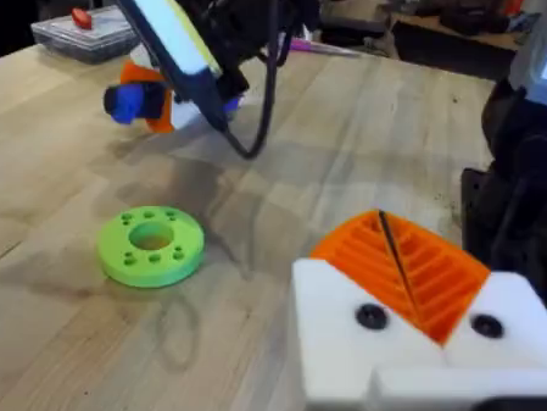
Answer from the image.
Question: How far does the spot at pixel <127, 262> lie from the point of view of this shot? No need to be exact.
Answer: Depth: 0.36 m.

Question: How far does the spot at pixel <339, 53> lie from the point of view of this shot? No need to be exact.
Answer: Depth: 0.90 m.

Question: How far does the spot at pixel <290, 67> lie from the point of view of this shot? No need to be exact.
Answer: Depth: 0.80 m.

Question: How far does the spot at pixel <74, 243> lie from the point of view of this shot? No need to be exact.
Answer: Depth: 0.39 m.

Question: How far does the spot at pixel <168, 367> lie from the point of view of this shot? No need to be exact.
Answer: Depth: 0.31 m.

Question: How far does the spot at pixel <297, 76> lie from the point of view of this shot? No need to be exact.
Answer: Depth: 0.77 m.

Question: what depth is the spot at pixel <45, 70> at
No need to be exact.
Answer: Roughly 0.68 m.

